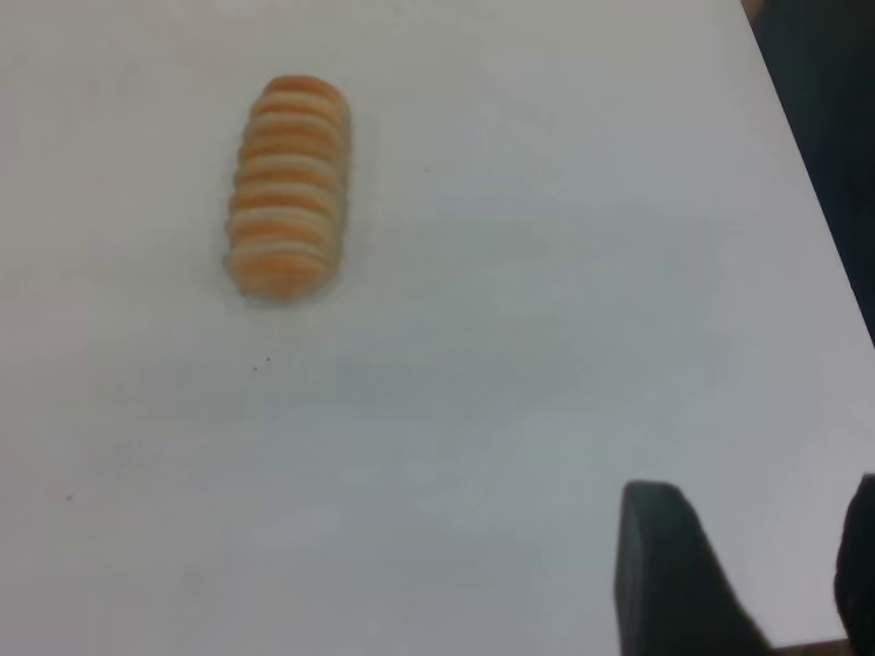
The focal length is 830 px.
What width must the gripper clear to close on the bread near column 287, row 187? In metres, please. Number only. Answer: 0.065
